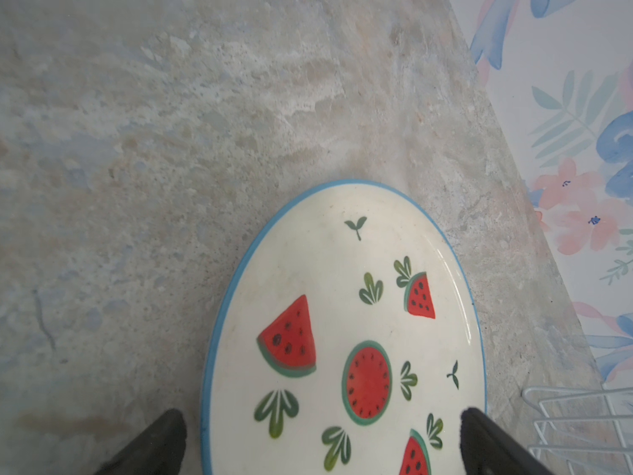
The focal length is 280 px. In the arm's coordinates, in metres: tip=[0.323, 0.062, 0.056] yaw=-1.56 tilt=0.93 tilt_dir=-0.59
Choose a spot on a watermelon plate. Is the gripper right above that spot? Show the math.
Watermelon plate: at (346, 352)
Where the gripper would land: (267, 405)
Offset right in the image: about 0.046 m
Offset up in the image: about 0.020 m
Image right, in the arm's axes = (cos(yaw), sin(yaw)) = (cos(-1.56), sin(-1.56)) = (0.011, -1.000)
Image up, in the arm's axes = (-sin(yaw), cos(yaw)) = (1.000, 0.011)
Move = offset right * image right + offset up * image up = 0.046 * (0.011, -1.000) + 0.020 * (1.000, 0.011) = (0.021, -0.046) m
Goal = tip + move = (0.323, 0.062) + (0.021, -0.046) = (0.344, 0.016) m
Length of the move = sqrt(0.021^2 + (-0.046)^2) = 0.051 m
Lined up (within 0.02 m)? 0.051 >= 0.02, so no
